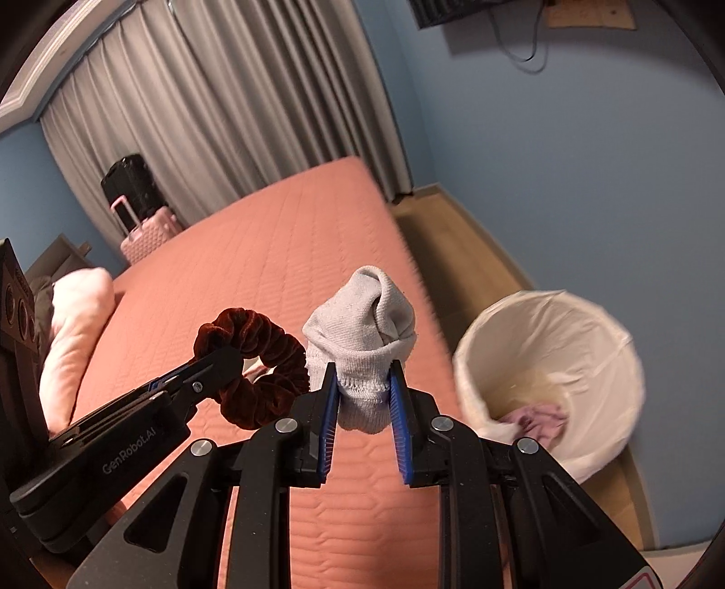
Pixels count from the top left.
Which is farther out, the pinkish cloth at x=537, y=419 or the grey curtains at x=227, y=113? grey curtains
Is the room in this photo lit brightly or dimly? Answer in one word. Dimly
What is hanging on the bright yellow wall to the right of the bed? The wall to the right of the bed is blue, not yellow, and a dark object with a cable is mounted high on it.
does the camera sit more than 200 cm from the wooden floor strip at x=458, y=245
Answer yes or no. no
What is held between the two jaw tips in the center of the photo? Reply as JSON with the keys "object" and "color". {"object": "bunched-up knit fabric item, like a sock", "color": "light grey"}
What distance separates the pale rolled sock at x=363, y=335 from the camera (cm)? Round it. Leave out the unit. 11
